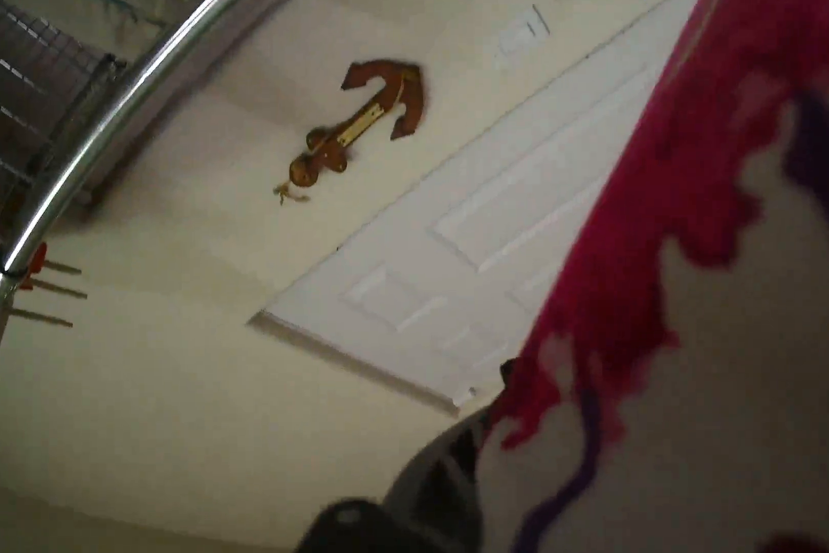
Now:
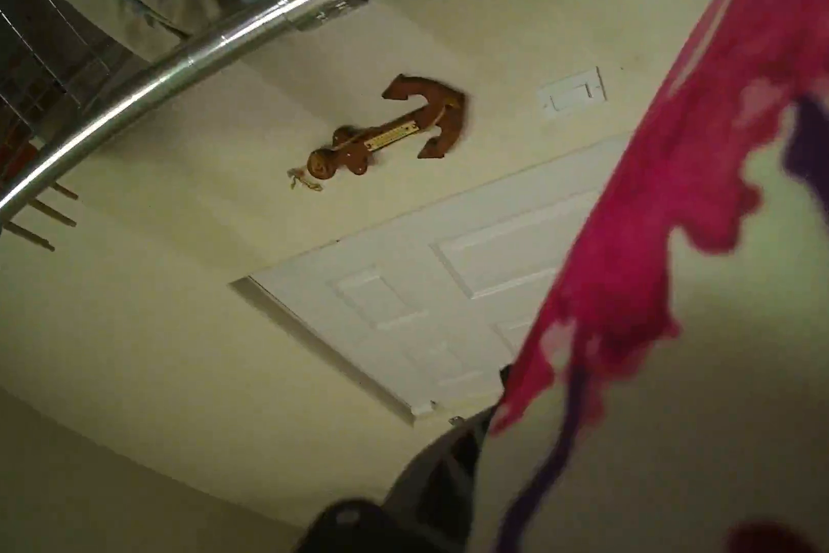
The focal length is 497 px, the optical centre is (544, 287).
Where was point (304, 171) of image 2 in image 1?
[288, 185]
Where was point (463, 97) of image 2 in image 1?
[417, 68]
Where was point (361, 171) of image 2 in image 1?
[342, 168]
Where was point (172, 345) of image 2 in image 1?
[208, 402]
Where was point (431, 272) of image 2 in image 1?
[434, 255]
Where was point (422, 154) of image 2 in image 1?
[395, 135]
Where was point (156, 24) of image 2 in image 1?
[139, 20]
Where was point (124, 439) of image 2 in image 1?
[187, 515]
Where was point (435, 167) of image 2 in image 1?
[410, 145]
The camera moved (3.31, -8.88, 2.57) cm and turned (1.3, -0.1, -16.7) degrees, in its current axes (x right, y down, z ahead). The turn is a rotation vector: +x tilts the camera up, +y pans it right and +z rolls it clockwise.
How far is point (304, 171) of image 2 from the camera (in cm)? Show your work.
In image 1: (288, 185)
Lens distortion: too large to triangulate
Depth ≈ 88.4 cm
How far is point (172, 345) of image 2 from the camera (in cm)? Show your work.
In image 1: (208, 402)
Lens distortion: too large to triangulate
Depth ≈ 121.4 cm
